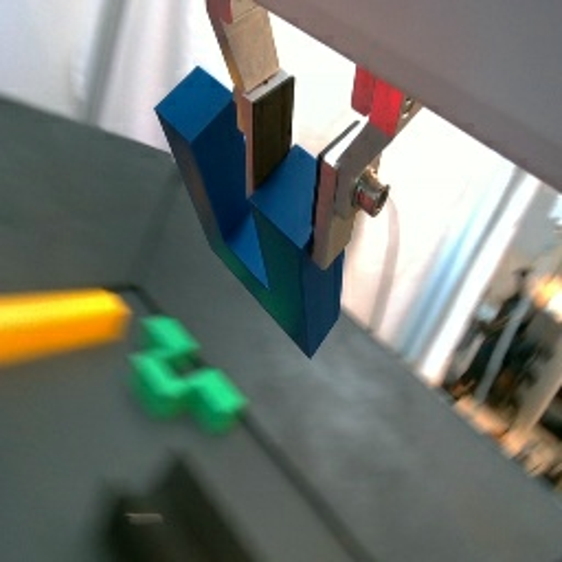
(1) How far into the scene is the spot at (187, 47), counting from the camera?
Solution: 34.3 inches
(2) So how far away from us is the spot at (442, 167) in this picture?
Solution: 22.1 inches
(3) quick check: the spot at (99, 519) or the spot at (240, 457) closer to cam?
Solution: The spot at (99, 519)
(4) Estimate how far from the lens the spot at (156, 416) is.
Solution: 16.6 inches
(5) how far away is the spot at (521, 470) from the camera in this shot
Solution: 17.4 inches
